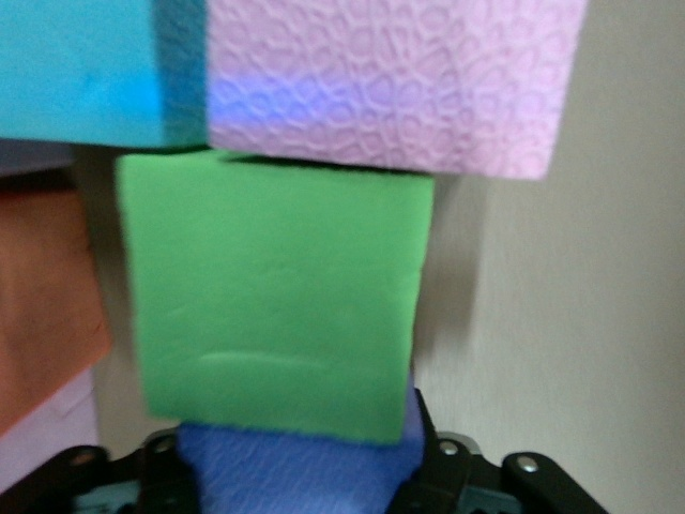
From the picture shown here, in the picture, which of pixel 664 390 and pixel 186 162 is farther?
pixel 664 390

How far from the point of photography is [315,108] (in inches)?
2.63

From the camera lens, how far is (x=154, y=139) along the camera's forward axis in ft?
0.252

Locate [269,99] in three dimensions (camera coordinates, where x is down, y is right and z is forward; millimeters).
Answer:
(-26, -12, 67)

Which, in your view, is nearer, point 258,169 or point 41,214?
point 258,169

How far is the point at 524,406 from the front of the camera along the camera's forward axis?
15.4cm

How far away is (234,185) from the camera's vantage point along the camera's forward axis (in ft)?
0.245

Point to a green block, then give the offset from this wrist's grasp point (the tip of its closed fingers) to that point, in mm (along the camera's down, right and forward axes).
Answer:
[273, 289], offset (-57, -4, -83)

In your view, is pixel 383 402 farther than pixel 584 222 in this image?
No

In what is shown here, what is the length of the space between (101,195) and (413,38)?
0.404 ft

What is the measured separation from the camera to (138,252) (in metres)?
0.080

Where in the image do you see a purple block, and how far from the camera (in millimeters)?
(300, 472), 91 millimeters

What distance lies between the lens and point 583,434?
156 mm

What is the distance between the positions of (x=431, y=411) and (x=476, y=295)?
50 millimetres

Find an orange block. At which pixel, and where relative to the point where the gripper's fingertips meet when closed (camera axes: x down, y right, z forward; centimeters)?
(43,289), offset (-5.4, -8.3, -3.7)

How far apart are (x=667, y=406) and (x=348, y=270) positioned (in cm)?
14.6

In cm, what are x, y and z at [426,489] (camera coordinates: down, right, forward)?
(4.9, 1.7, 8.9)

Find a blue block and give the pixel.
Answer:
(75,64)

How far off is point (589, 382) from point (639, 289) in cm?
3.8

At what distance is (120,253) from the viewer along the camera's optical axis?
0.147 meters

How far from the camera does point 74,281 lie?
0.140 meters
